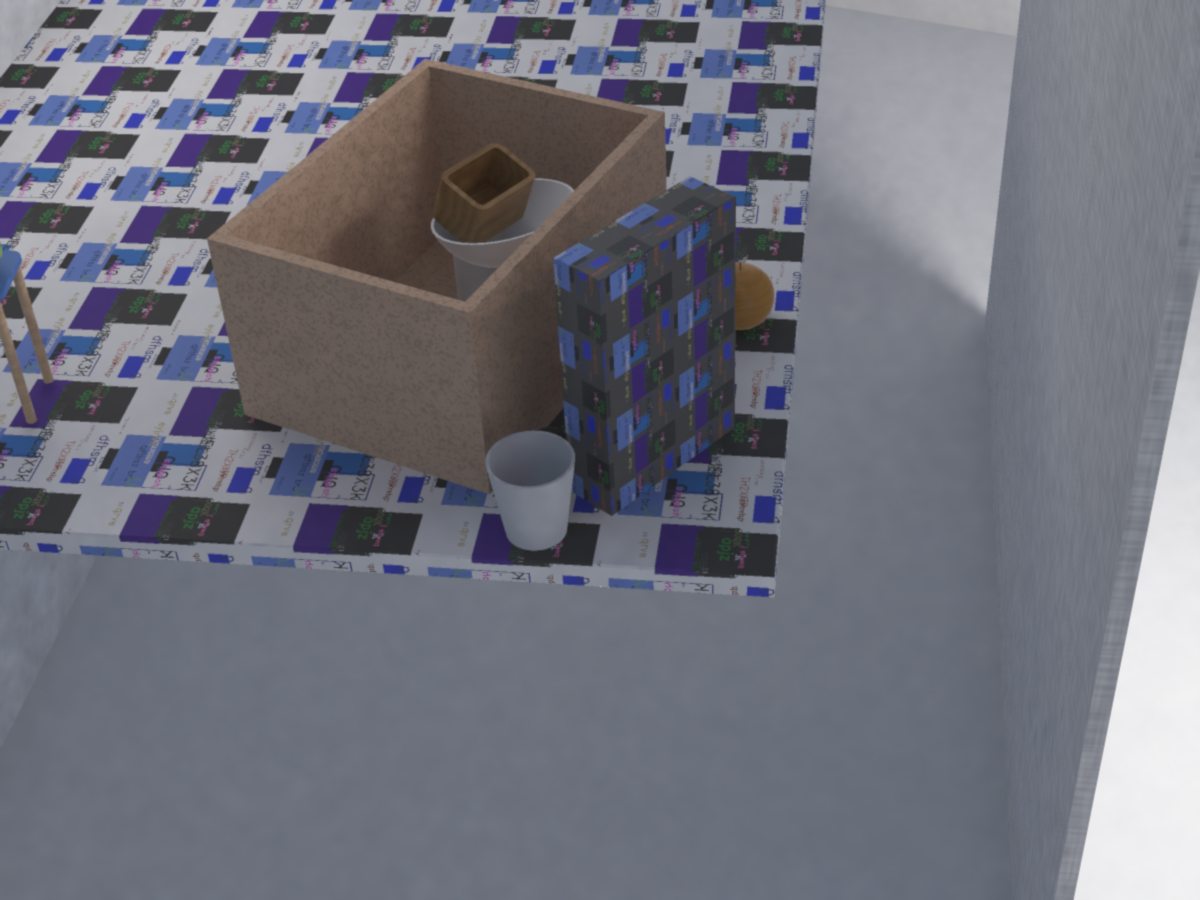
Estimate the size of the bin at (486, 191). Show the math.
Actual span ≈ 11.2 cm
Edge pixels: (440, 223), (527, 165)
Span in pixels = √((527 - 440)² + (223 - 165)²) = 105 px
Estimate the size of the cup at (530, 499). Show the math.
Actual span ≈ 11.2 cm
Edge pixels: (530, 431), (530, 549)
Span in pixels = 549 - 431 = 118 px
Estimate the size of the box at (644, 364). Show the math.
Actual span ≈ 29.0 cm
Edge pixels: (644, 203), (644, 492)
Span in pixels = 492 - 203 = 289 px
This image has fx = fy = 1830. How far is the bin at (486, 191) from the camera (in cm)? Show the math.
Depth = focal length × actual span / span in pixels = 1830 × 11.2 / 105 = 195.2 cm
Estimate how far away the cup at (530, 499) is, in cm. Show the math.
Depth = focal length × actual span / span in pixels = 1830 × 11.2 / 118 = 173.7 cm
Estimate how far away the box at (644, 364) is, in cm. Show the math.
Depth = focal length × actual span / span in pixels = 1830 × 29.0 / 289 = 183.6 cm
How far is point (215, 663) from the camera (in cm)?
275.0
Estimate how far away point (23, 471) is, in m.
1.87
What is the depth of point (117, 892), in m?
2.43
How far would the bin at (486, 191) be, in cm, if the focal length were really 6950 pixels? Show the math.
Depth = focal length × actual span / span in pixels = 6950 × 11.2 / 105 = 741.3 cm
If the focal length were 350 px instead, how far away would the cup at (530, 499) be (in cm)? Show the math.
Depth = focal length × actual span / span in pixels = 350 × 11.2 / 118 = 33.2 cm
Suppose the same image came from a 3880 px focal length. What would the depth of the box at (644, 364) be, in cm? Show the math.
Depth = focal length × actual span / span in pixels = 3880 × 29.0 / 289 = 389.3 cm
